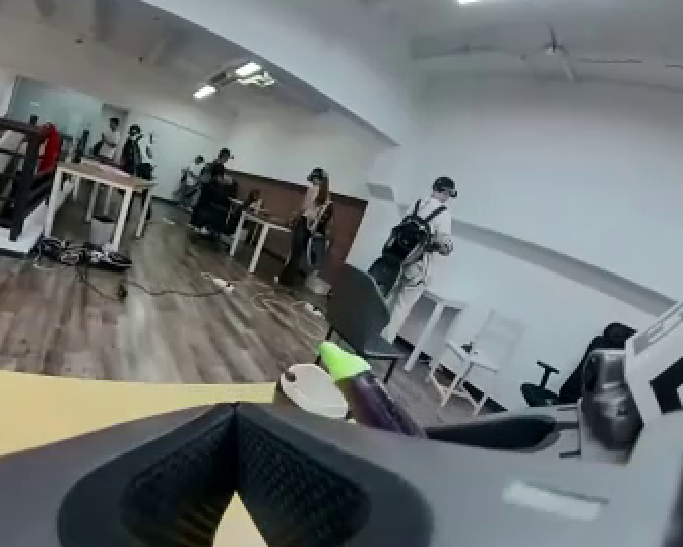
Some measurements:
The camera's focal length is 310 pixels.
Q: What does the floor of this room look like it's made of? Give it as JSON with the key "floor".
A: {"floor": "wood planks"}
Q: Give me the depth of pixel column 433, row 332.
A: That's 3.57 m.
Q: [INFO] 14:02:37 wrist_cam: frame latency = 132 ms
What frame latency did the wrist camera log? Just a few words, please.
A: 132 ms
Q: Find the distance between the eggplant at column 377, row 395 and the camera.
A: Somewhere near 0.22 m.
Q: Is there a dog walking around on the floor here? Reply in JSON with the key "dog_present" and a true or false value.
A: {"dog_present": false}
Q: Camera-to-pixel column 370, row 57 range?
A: 3.12 m.
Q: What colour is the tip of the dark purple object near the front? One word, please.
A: Green
